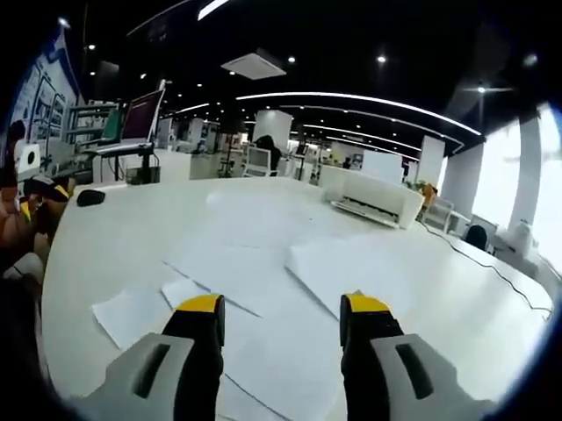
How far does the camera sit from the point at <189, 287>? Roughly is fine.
~19 cm
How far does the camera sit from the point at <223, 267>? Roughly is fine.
~24 cm
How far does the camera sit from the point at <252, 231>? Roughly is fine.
~37 cm
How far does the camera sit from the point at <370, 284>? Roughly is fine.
~26 cm
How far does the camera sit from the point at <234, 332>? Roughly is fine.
~15 cm
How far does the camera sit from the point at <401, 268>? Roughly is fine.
~31 cm
